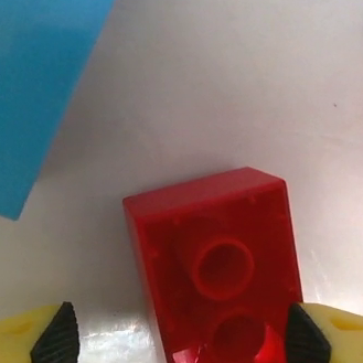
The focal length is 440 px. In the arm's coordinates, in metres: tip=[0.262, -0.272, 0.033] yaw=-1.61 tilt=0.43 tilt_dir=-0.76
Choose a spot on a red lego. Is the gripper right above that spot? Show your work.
Red lego: pixel (223, 286)
Where the gripper would land: (181, 325)
Offset right in the image ≈ 0.007 m
Offset up in the image ≈ 0.011 m
Image right, in the arm's axes = (cos(yaw), sin(yaw)) = (cos(-1.61), sin(-1.61)) = (-0.039, -0.999)
Image up, in the arm's axes = (-sin(yaw), cos(yaw)) = (0.999, -0.039)
Move = offset right * image right + offset up * image up = 0.007 * (-0.039, -0.999) + 0.011 * (0.999, -0.039) = (0.011, -0.007) m
Target = tip + move = (0.262, -0.272) + (0.011, -0.007) = (0.273, -0.279) m
Distance to move = sqrt(0.011^2 + (-0.007)^2) = 0.013 m
Lined up (within 0.02 m)? 0.013 < 0.02, so yes
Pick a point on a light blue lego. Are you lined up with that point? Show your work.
Light blue lego: pixel (20, 44)
Where the gripper would land: (181, 325)
Offset right in the image ≈ -0.029 m
Offset up in the image ≈ 0.057 m
Image right, in the arm's axes = (cos(yaw), sin(yaw)) = (cos(-1.61), sin(-1.61)) = (-0.039, -0.999)
Image up, in the arm's axes = (-sin(yaw), cos(yaw)) = (0.999, -0.039)
Move = offset right * image right + offset up * image up = -0.029 * (-0.039, -0.999) + 0.057 * (0.999, -0.039) = (0.058, 0.027) m
Target = tip + move = (0.262, -0.272) + (0.058, 0.027) = (0.320, -0.245) m
Distance to move = sqrt(0.058^2 + 0.027^2) = 0.064 m
Lined up (within 0.02 m)? 0.064 >= 0.02, so no
